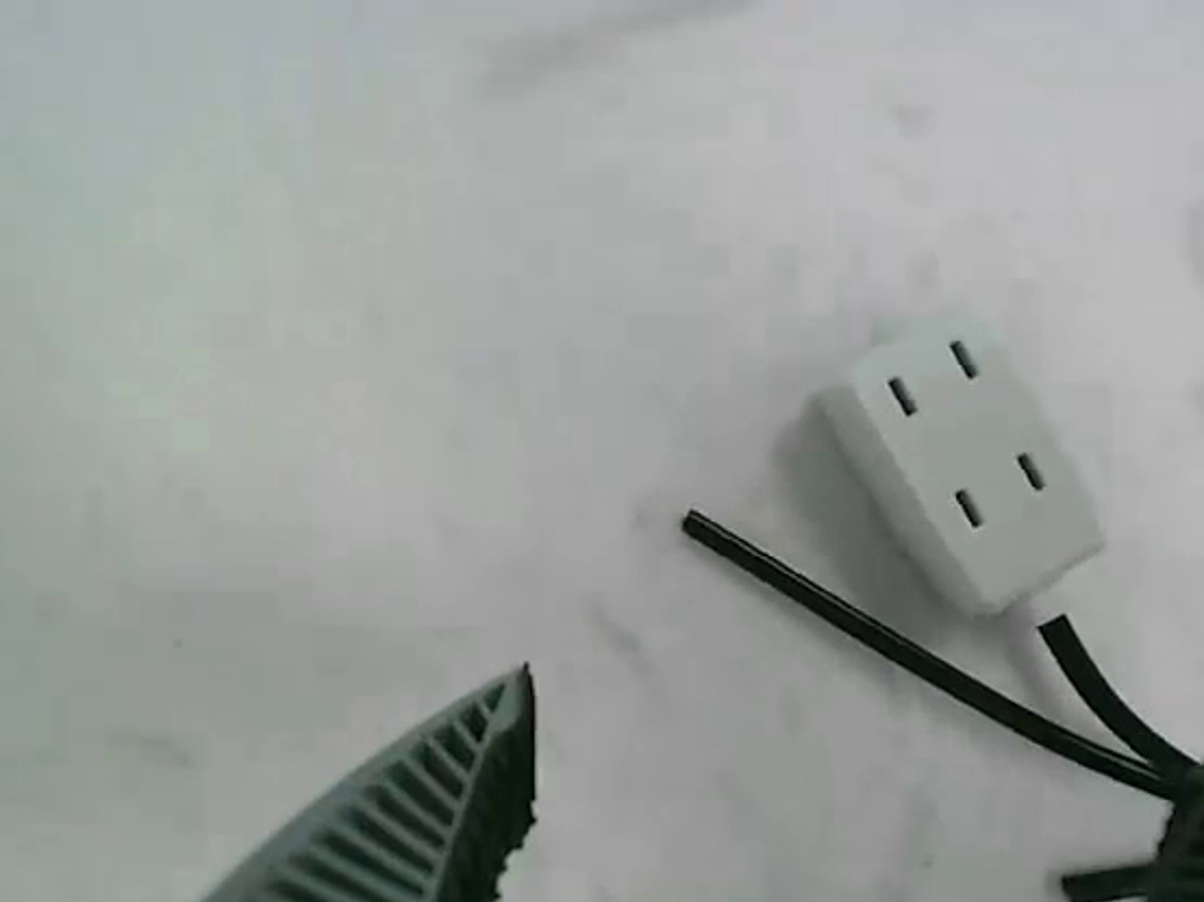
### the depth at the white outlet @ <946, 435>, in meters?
Roughly 0.156 meters.

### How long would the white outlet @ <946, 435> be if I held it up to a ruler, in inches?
Maybe 1.9 inches.

